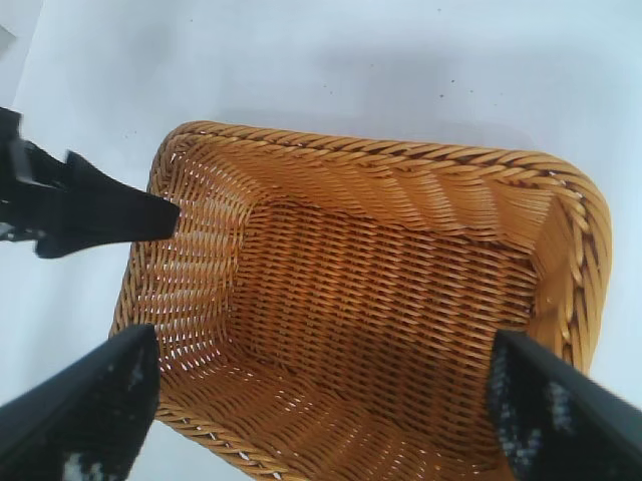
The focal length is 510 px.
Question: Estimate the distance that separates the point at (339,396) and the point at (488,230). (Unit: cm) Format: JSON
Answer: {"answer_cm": 14.6}

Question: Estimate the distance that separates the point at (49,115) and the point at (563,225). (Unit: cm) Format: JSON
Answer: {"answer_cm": 57.3}

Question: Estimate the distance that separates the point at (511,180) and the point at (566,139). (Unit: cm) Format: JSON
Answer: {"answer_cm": 9.0}

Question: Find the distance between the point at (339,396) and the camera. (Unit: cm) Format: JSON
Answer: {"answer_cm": 34.3}

